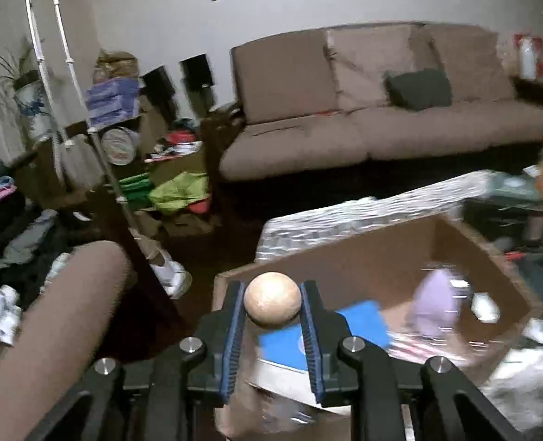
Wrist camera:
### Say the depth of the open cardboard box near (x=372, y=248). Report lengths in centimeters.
33 centimeters

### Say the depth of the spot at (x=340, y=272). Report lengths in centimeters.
34 centimeters

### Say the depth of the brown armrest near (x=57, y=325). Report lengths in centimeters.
48 centimeters

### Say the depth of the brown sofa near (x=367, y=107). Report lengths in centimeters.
138 centimeters

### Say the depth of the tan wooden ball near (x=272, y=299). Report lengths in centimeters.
11 centimeters

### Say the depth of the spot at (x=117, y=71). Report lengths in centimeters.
146 centimeters

